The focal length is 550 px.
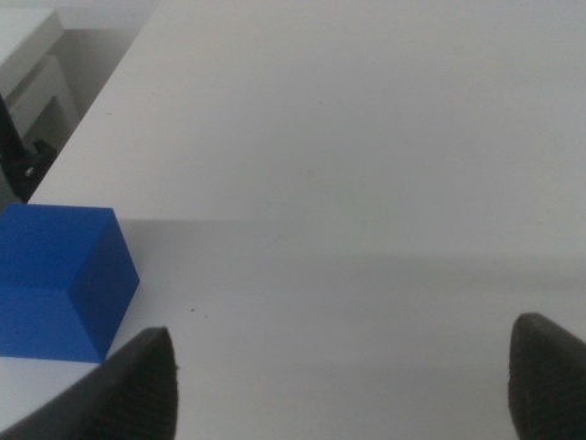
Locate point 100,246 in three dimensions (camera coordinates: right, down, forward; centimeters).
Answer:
(-8.0, 1.1, 24.0)

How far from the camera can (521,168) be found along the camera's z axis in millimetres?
329

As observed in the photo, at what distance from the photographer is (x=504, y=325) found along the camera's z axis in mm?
241

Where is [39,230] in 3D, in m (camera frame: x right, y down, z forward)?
(-0.106, 0.004, 0.243)

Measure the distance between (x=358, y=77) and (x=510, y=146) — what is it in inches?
5.47

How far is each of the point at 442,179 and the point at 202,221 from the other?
0.470 ft

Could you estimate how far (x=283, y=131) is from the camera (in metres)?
0.38

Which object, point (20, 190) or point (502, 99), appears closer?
point (502, 99)

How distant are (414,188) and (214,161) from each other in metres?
0.13

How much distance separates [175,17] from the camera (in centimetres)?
55.6

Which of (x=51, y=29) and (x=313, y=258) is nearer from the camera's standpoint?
(x=313, y=258)

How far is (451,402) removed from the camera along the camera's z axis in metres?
0.21

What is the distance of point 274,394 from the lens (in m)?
0.23

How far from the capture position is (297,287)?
269 millimetres

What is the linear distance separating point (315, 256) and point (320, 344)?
5.6 centimetres

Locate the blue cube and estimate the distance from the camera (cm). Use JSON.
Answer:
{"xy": [47, 284], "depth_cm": 21.9}

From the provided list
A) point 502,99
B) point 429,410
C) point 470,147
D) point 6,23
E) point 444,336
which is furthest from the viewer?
point 6,23

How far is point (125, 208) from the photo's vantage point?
0.33 meters
